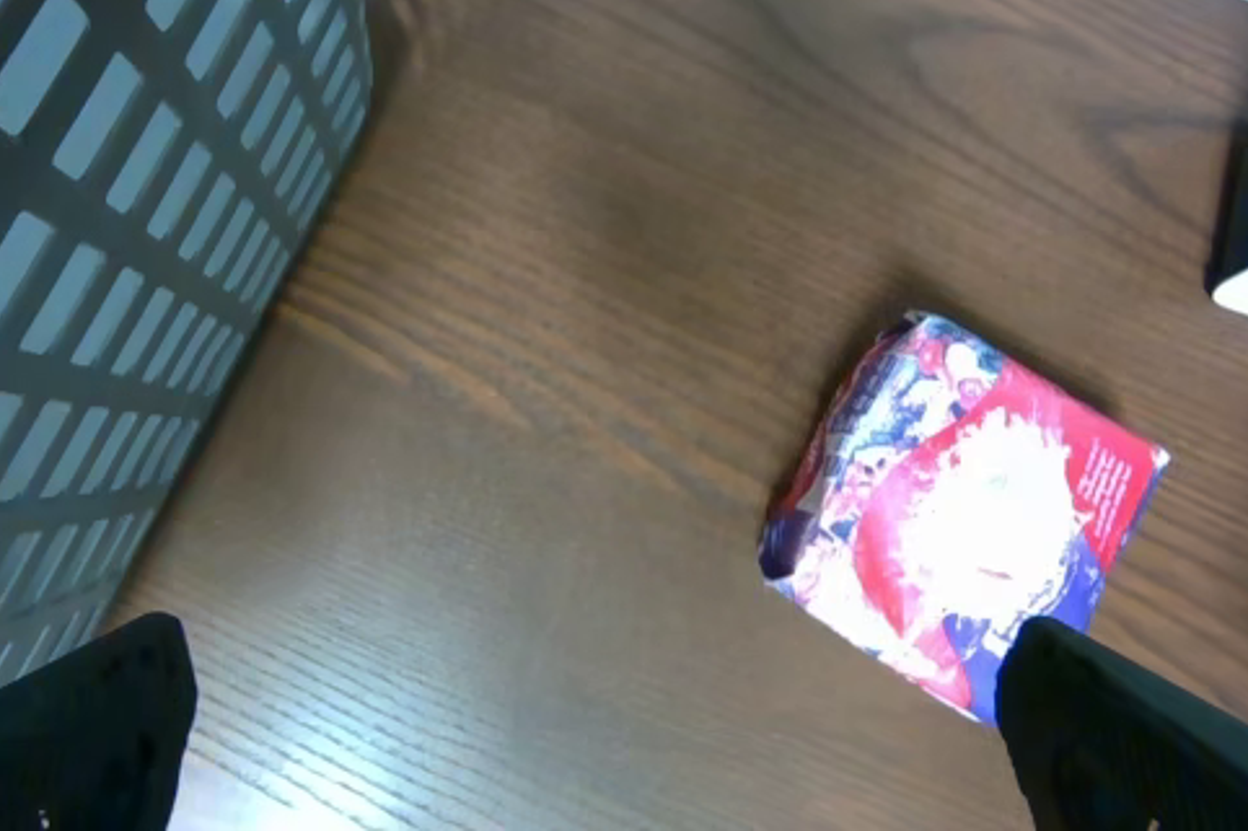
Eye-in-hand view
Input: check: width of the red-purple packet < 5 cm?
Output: Nope
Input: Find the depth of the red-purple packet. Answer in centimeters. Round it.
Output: Around 32 cm
